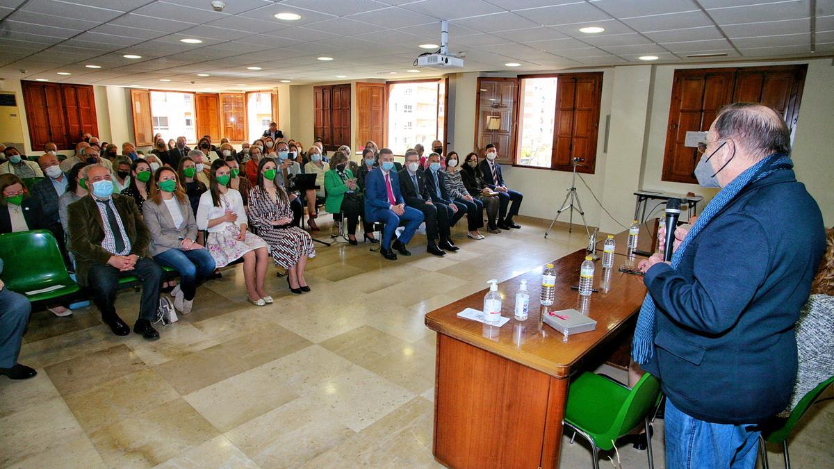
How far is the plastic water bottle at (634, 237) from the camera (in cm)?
365.4
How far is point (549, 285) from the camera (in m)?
2.385
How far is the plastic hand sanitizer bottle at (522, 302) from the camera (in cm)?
218.6
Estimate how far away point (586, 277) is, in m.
2.584
